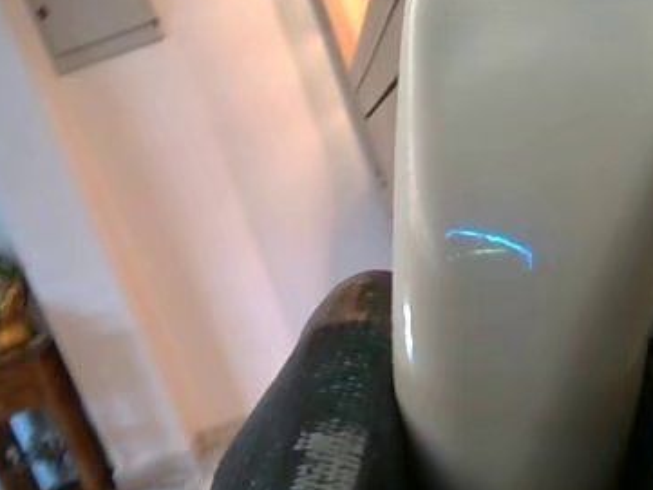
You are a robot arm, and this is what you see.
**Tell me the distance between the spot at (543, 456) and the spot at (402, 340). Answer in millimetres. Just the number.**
15

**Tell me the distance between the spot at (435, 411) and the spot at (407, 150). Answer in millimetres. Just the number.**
22

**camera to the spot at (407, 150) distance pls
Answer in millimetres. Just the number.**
64

